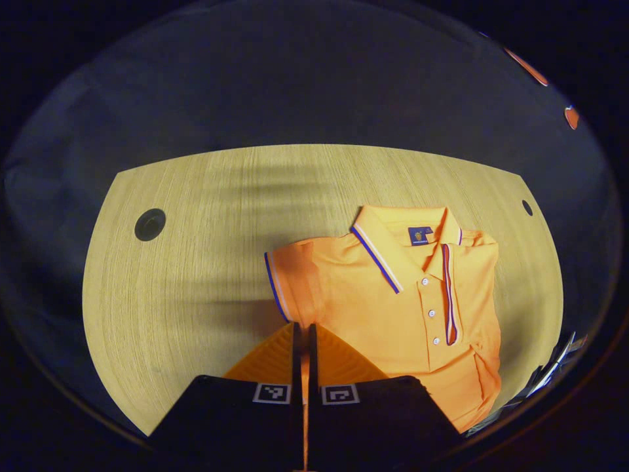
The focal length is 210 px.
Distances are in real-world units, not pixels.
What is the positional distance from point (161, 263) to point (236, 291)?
12.2 cm

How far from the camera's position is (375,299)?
9.09 inches

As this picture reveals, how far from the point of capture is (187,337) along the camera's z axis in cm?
19.1

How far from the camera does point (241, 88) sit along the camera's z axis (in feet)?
0.691

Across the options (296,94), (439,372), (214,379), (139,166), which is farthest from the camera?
(139,166)

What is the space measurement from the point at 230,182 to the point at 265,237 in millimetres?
125

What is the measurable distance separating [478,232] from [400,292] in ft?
0.696

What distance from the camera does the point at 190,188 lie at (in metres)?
0.290

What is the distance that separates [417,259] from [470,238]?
0.415 ft

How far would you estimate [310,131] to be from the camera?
1.057 feet

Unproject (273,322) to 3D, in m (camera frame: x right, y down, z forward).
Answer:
(-0.045, 0.110, 0.214)

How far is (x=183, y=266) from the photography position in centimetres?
23.2

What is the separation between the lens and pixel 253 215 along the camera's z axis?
27.5 cm

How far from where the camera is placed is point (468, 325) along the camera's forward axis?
0.214 m

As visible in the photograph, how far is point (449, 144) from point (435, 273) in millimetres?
326

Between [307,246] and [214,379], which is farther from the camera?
[307,246]

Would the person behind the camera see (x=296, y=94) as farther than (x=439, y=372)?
Yes

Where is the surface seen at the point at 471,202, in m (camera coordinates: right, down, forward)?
(0.321, -0.078, 0.334)

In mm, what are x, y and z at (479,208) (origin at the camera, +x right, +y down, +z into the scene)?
(344, -67, 330)

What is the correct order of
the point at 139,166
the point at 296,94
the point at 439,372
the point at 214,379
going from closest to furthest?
the point at 214,379
the point at 439,372
the point at 296,94
the point at 139,166

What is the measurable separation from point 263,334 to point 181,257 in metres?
0.155

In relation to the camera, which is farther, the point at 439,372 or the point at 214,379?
the point at 439,372

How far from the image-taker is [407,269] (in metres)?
0.247
